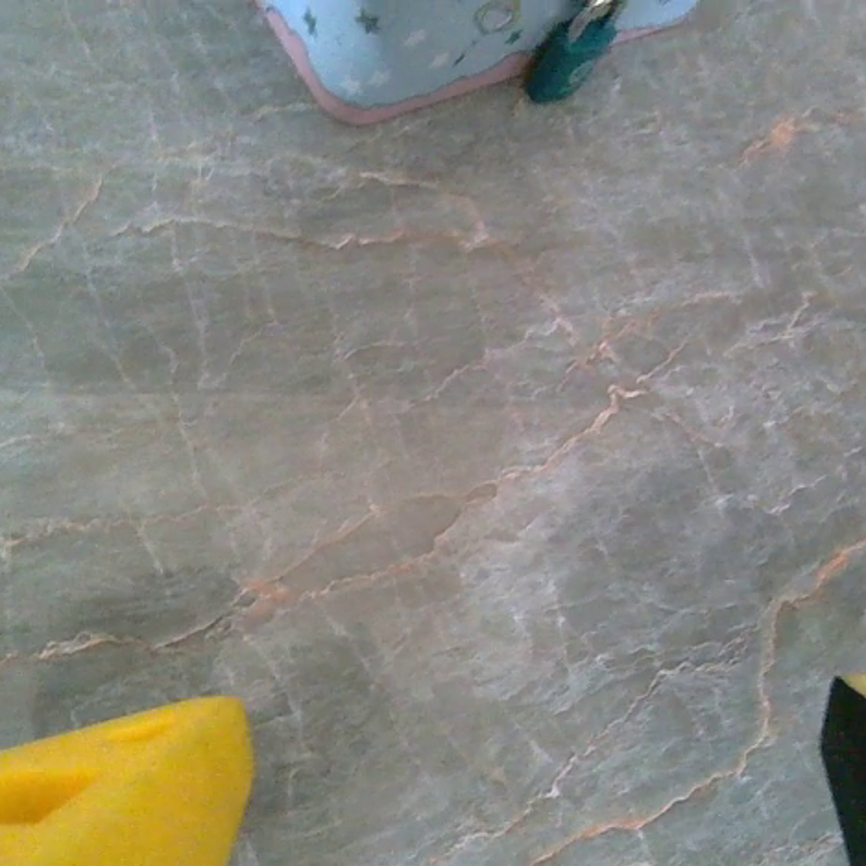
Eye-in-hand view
I need to move sideways to line up with the padlock, and the move is 0.4 inches to the right.
The pastel tin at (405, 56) lies ahead of the gripper tips, along the gripper axis, by 6.0 inches.
From the hand's current position, the pastel tin is to the left.
